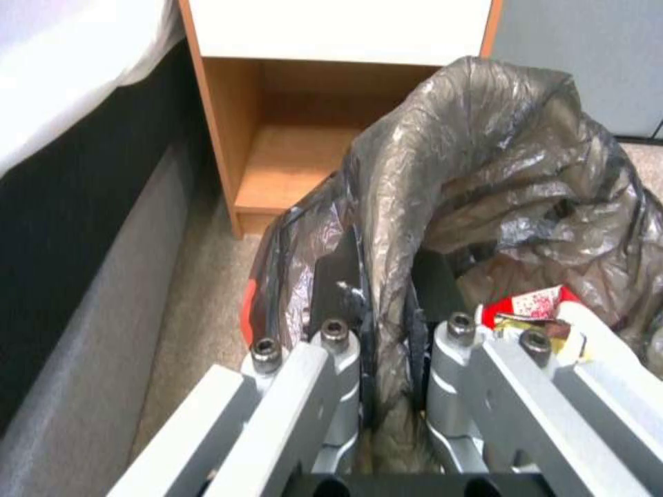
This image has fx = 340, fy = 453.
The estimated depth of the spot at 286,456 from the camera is 7 centimetres.
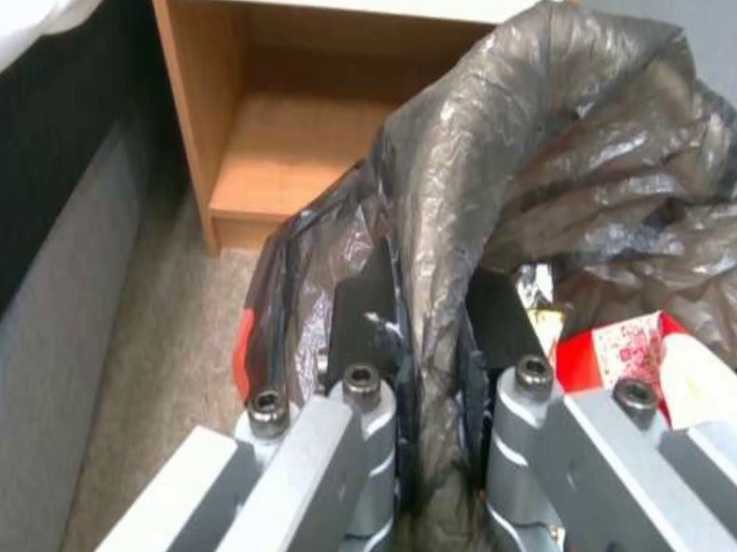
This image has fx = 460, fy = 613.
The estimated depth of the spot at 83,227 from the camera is 45 centimetres.
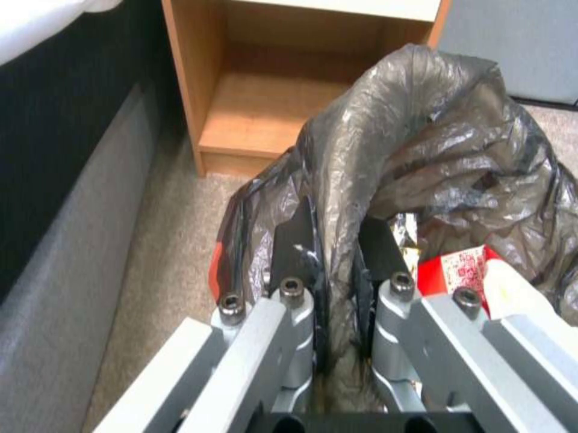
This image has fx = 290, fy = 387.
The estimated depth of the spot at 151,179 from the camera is 59 centimetres.
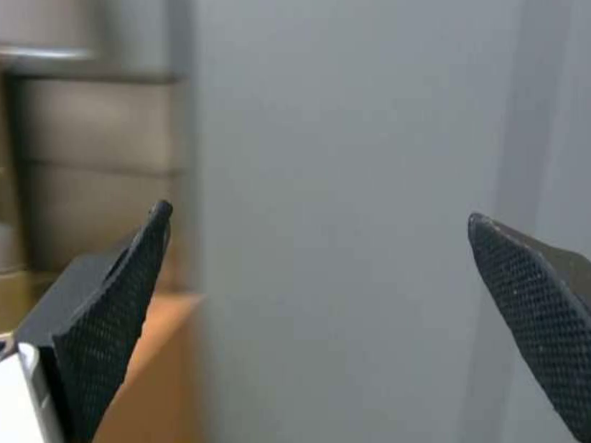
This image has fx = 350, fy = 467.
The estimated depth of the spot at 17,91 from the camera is 65 centimetres.
